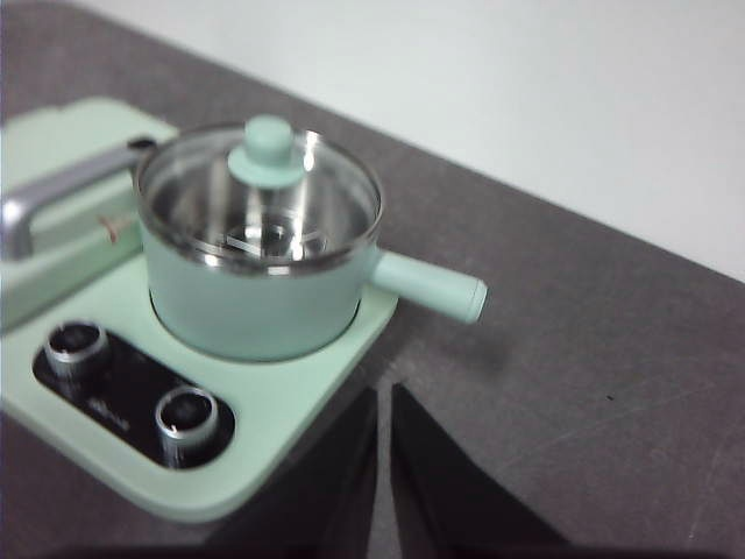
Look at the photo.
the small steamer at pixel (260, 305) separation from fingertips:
20.3 centimetres
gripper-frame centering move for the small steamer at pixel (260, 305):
Left 7.3 centimetres, then down 5.7 centimetres
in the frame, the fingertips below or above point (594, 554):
Above
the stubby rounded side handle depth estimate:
35.2 centimetres
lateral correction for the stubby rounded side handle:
Right 3.2 centimetres
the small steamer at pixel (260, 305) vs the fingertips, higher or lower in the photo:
Higher
